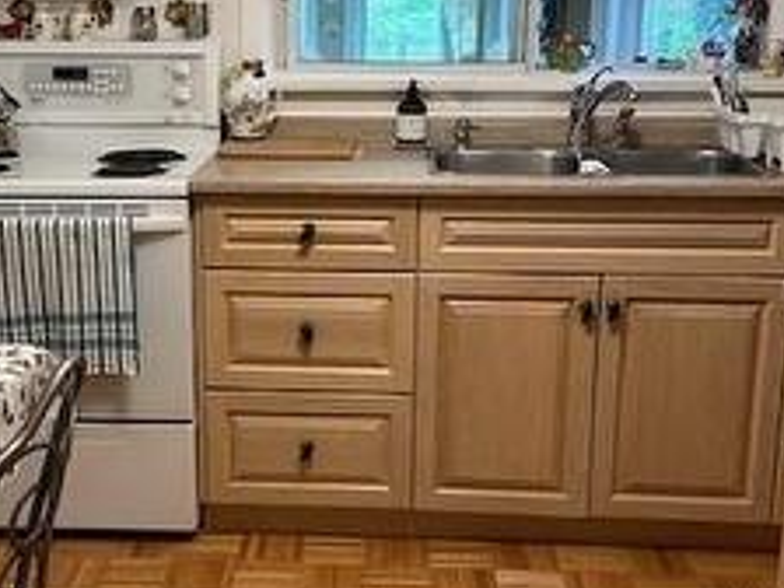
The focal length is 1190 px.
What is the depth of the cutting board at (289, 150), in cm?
310.9
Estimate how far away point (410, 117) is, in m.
3.23
